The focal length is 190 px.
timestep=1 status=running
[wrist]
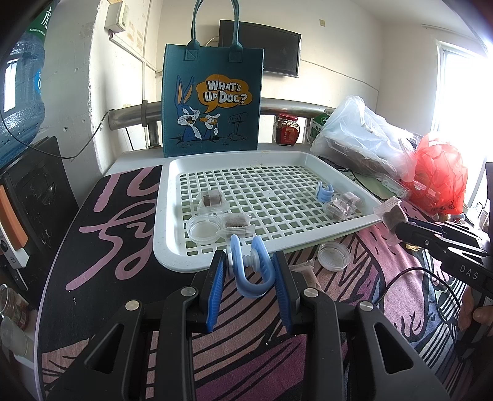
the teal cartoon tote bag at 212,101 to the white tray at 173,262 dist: 41.6 cm
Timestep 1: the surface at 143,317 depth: 6.0 cm
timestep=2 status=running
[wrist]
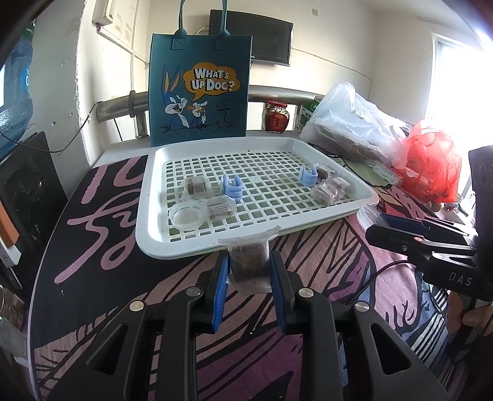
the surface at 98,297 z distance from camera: 12.1 cm
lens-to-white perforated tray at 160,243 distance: 14.2 cm
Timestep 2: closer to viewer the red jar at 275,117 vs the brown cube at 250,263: the brown cube
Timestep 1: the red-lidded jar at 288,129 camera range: 55.1 cm
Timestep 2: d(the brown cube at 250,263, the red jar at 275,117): 53.3 cm
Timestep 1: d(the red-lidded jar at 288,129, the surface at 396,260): 48.3 cm
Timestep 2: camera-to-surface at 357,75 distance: 160.6 cm
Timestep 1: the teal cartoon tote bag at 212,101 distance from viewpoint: 42.0 cm
